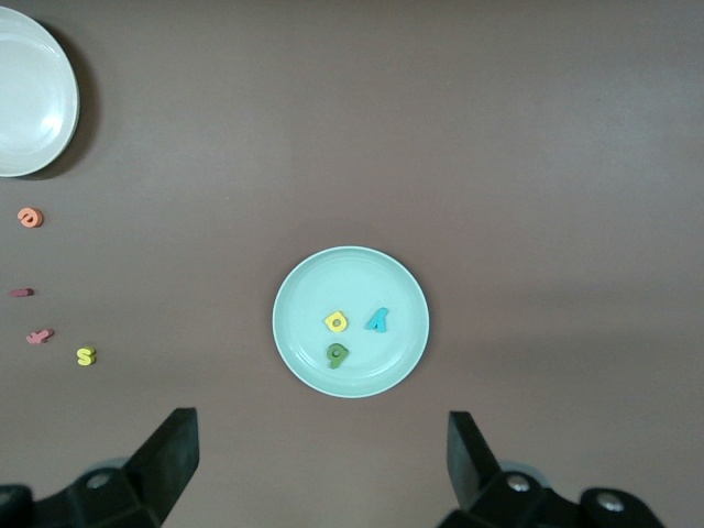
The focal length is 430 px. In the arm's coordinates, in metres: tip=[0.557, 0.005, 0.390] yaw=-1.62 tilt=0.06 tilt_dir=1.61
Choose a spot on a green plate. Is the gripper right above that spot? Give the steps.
Green plate: at (355, 281)
Where the gripper would land: (361, 275)
Gap right in the image ≈ -0.008 m
Gap up in the image ≈ -0.007 m
Image right, in the arm's axes = (cos(yaw), sin(yaw)) = (cos(-1.62), sin(-1.62)) = (-0.049, -0.999)
Image up, in the arm's axes = (-sin(yaw), cos(yaw)) = (0.999, -0.049)
Move = gap right × image right + gap up × image up = -0.008 × (-0.049, -0.999) + (-0.007) × (0.999, -0.049) = (-0.007, 0.008) m
Target = tip + move = (0.557, 0.005) + (-0.007, 0.008) = (0.550, 0.013) m
Length of the move = √((-0.007)² + 0.008²) = 0.011 m
Lined up (within 0.02 m)? 0.011 < 0.02, so yes
